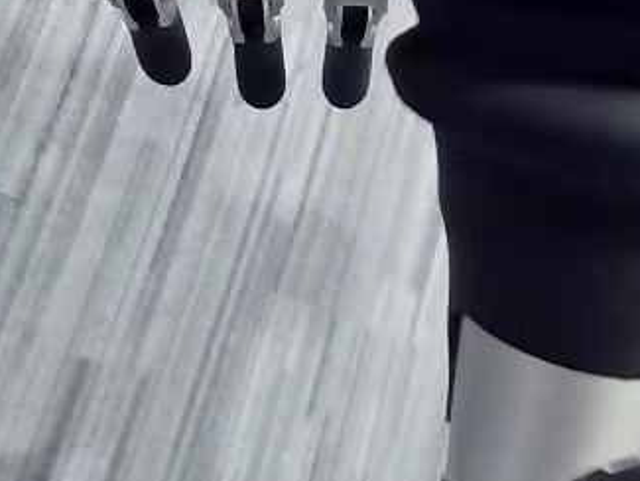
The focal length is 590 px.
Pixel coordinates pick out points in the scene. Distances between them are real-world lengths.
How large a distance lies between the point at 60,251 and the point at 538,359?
0.623m

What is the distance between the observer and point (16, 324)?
60.5cm

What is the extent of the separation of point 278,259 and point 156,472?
0.272 meters

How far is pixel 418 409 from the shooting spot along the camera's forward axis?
3.103 ft

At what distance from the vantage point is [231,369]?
2.451 ft

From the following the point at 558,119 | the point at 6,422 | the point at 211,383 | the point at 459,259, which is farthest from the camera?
the point at 211,383

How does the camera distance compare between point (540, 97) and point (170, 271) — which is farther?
point (170, 271)

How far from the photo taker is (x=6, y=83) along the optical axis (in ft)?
1.914

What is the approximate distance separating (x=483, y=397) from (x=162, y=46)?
0.404 feet

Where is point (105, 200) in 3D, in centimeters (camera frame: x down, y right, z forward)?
(-4.5, -22.5, 64.7)

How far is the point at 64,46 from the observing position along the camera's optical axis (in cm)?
61.2

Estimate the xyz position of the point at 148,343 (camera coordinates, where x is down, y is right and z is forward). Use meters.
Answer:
(0.110, -0.186, 0.684)

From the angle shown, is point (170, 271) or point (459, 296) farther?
point (170, 271)

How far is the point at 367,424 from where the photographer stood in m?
0.884

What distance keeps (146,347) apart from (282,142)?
0.964 feet

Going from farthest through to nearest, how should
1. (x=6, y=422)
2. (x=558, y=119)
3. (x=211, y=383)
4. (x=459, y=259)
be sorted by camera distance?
(x=211, y=383) → (x=6, y=422) → (x=459, y=259) → (x=558, y=119)

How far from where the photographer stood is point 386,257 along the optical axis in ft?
2.921

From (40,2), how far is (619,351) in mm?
667

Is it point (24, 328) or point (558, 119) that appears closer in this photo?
point (558, 119)

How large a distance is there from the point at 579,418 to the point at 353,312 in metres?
0.789

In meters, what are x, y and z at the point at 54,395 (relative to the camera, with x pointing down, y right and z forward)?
(0.148, -0.258, 0.627)

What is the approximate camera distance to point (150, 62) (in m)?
0.165

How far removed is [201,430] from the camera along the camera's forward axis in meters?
0.731
